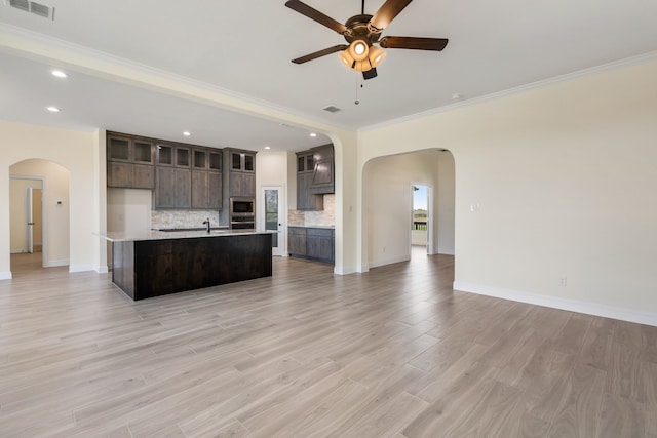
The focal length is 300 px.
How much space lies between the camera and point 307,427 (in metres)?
1.81

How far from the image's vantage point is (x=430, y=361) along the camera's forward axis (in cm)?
258

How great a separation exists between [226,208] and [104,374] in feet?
19.7

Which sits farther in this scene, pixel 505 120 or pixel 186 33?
pixel 505 120

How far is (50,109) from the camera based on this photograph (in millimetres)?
5016

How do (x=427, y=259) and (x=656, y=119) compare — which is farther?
(x=427, y=259)

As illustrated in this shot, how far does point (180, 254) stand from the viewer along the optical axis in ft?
15.6

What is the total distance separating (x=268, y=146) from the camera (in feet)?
25.6

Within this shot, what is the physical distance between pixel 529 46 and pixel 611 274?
9.25 feet

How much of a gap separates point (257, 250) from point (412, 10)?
4.46 meters

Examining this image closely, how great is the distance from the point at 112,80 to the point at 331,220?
552cm

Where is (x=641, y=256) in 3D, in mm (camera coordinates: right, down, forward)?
(3573, 434, 3447)

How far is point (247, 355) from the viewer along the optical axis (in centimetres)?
270

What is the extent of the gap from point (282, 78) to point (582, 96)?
3760 millimetres

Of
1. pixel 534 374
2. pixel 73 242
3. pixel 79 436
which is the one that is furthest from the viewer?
pixel 73 242

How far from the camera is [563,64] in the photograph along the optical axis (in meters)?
3.49

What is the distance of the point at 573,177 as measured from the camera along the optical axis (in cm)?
385

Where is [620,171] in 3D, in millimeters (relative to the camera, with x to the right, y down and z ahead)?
(3429, -554, 3541)

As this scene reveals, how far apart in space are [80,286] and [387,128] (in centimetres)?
609

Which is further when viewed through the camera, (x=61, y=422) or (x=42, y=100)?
(x=42, y=100)

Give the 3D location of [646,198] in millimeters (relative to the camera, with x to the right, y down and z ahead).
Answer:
(3584, -232, 3402)

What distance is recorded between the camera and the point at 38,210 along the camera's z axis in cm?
888

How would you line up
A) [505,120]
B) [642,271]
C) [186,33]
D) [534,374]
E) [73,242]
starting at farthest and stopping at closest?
[73,242], [505,120], [642,271], [186,33], [534,374]
